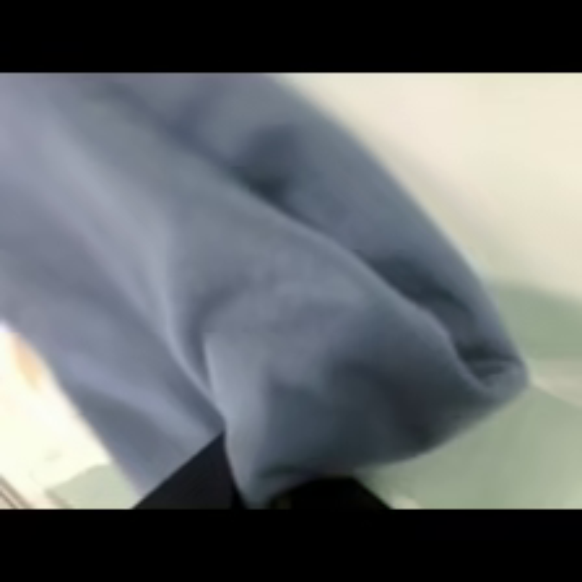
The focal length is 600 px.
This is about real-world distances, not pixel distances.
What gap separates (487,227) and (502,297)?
1.7cm

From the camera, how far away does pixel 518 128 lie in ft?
0.387

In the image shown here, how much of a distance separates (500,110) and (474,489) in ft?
0.344

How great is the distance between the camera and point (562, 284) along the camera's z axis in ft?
0.406

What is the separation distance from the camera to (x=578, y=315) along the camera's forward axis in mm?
124

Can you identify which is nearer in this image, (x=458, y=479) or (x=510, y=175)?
(x=510, y=175)

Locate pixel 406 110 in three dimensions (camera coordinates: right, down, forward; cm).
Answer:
(3.4, -4.8, 13.3)

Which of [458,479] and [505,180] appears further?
[458,479]

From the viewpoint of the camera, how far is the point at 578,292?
12.2 centimetres

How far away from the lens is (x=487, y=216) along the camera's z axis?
0.129 meters

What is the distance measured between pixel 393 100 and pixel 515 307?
5.4 centimetres

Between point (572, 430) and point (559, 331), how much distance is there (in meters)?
0.024

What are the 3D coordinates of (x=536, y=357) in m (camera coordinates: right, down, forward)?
(0.064, 0.008, 0.134)

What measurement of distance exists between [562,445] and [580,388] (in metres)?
0.016

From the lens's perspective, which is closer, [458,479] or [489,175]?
[489,175]

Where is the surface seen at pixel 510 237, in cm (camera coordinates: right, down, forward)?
(5.5, -1.8, 12.8)

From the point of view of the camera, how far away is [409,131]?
5.31 inches

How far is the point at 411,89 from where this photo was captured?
0.131 metres

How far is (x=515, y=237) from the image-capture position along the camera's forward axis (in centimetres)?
12.7

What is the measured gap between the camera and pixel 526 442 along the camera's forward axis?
14.8cm
